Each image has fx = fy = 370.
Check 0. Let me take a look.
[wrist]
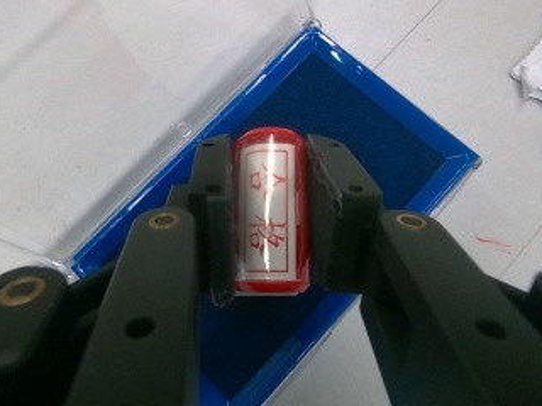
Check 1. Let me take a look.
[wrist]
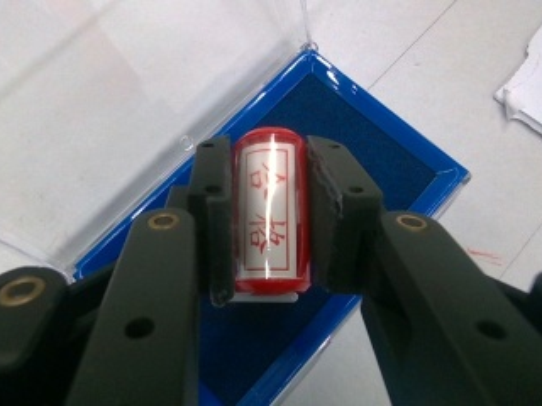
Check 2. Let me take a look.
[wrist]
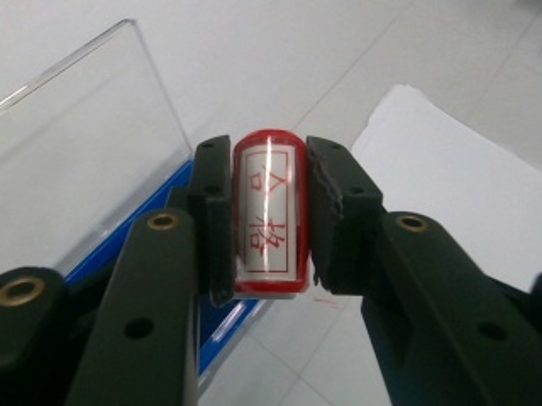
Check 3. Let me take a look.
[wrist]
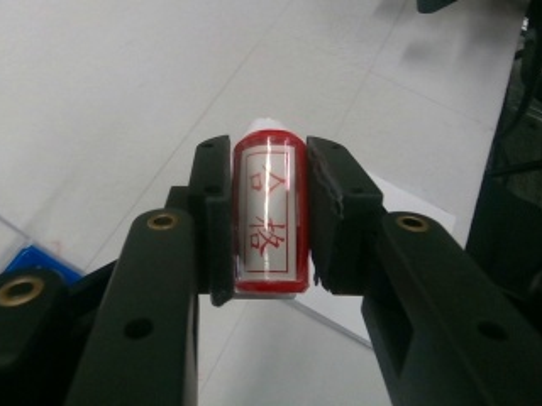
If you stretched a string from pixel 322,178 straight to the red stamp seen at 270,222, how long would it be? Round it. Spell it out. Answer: Two centimetres
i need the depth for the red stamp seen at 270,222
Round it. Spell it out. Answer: Ten centimetres
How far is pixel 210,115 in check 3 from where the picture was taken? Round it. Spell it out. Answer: Twenty-seven centimetres
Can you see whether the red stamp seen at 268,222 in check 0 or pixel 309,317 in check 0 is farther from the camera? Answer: Pixel 309,317 in check 0
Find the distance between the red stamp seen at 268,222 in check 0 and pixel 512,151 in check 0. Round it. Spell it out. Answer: Twelve centimetres
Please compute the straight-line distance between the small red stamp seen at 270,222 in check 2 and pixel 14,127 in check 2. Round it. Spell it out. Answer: Twenty-one centimetres
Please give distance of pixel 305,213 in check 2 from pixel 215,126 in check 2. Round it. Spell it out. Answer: Sixteen centimetres
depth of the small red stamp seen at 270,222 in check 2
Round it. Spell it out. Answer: Ten centimetres
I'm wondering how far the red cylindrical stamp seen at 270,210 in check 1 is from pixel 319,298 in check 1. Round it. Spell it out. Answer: Five centimetres
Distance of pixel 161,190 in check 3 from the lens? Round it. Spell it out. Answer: Twenty-three centimetres
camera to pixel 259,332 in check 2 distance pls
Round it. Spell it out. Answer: Twenty centimetres
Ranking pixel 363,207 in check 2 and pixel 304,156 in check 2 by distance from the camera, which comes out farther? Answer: Pixel 304,156 in check 2
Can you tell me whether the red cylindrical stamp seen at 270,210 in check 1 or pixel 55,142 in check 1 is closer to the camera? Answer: The red cylindrical stamp seen at 270,210 in check 1
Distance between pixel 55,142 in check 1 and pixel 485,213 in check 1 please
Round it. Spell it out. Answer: Nineteen centimetres
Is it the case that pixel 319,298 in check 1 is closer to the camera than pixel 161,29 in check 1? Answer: Yes
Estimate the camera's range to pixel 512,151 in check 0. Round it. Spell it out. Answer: Sixteen centimetres
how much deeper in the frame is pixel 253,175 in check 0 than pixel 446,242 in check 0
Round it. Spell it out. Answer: Three centimetres
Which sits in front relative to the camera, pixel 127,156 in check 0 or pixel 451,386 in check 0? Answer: Pixel 451,386 in check 0
